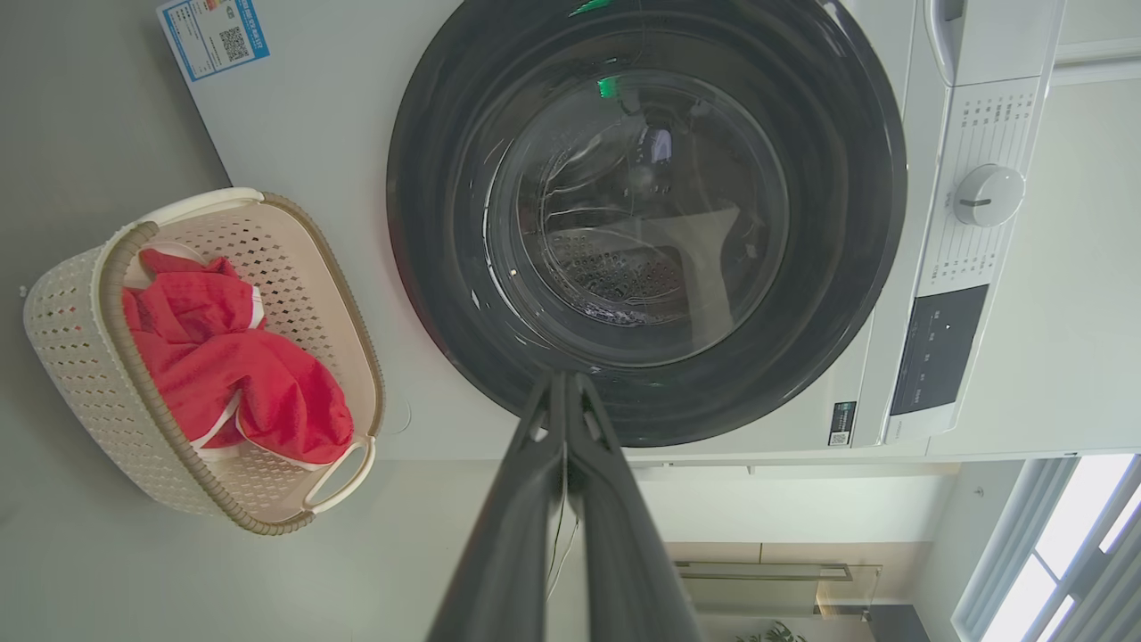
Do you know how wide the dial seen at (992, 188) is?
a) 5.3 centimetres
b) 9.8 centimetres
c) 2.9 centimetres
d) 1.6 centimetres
a) 5.3 centimetres
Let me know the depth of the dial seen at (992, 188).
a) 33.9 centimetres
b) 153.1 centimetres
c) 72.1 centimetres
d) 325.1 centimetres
a) 33.9 centimetres
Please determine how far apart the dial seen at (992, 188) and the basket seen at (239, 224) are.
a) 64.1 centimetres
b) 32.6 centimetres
a) 64.1 centimetres
